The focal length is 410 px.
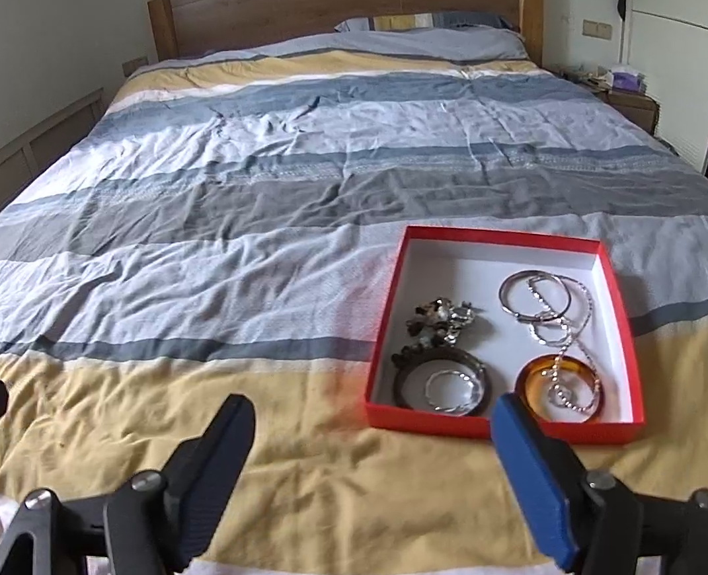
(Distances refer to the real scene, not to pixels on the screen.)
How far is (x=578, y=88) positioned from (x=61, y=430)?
1368 mm

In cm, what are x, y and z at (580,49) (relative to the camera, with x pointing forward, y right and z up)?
(154.1, 111.8, 120.4)

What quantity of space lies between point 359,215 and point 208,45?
170.1 cm

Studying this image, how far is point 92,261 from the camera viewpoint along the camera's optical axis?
50.5cm

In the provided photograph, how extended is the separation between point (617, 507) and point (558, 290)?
0.342 metres

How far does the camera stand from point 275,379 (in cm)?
32.5

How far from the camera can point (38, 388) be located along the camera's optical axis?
32.4cm

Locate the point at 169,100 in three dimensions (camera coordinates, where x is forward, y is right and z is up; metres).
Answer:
(1.230, -0.663, 0.662)

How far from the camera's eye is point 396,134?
0.737 m

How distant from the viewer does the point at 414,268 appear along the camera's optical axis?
410 mm

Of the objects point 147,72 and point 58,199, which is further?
point 147,72

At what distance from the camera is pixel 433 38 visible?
1.356 meters

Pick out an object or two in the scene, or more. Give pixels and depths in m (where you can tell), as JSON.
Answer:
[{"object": "amber bangle", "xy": [531, 375]}, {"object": "dark bracelet", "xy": [402, 375]}, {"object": "shallow red box", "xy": [386, 322], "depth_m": 0.329}, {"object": "silver chain", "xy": [574, 338]}]

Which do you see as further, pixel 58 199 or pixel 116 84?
pixel 116 84

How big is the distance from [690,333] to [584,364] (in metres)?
0.136

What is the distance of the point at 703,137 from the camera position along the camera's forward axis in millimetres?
1053

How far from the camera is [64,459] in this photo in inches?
10.32

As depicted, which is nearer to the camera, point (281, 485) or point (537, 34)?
point (281, 485)
